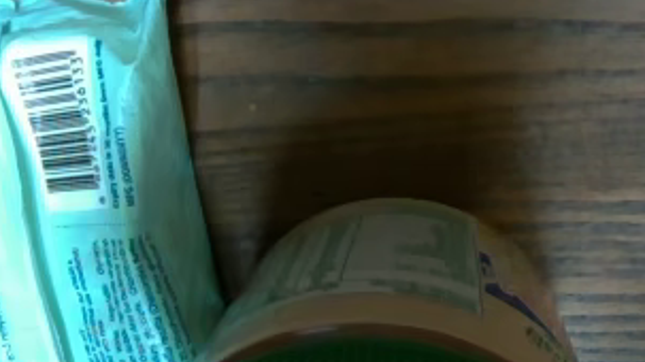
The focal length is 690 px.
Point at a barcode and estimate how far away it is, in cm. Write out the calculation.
Pixel: (52, 75)
Endpoints: (46, 55), (68, 189)
Size in pixels = √((68 - 46)² + (189 - 55)²) = 136 px
Actual size ≈ 2.3 cm
Distance = focal length · actual size / size in pixels = 690 · 2.3 / 136 = 11.7 cm
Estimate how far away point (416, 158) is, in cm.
13.5
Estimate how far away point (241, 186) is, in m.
0.14
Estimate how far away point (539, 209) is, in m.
0.14
